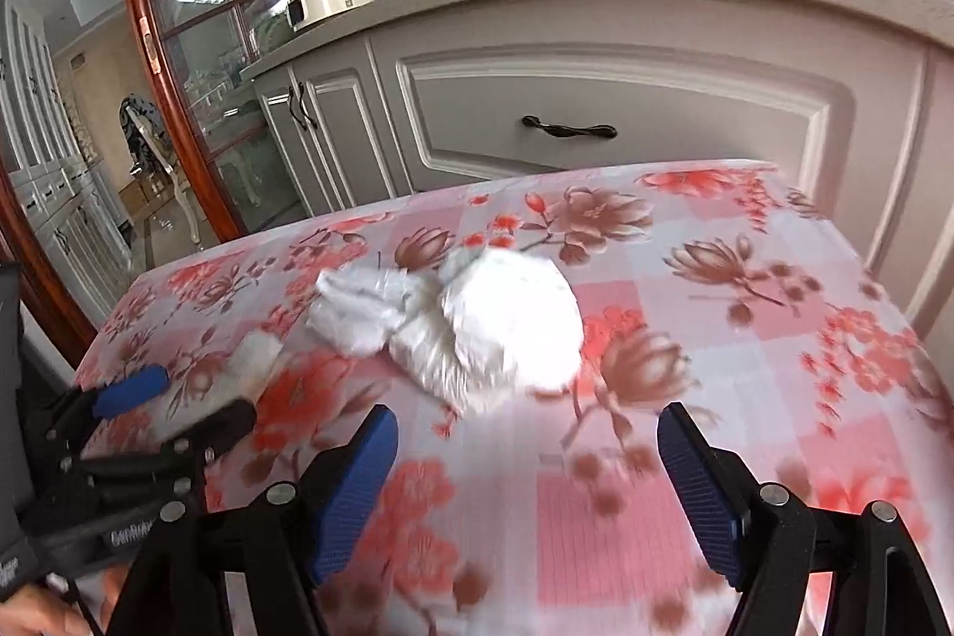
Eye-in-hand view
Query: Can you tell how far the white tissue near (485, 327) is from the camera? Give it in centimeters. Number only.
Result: 14.4
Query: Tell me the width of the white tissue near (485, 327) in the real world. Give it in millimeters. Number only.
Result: 62
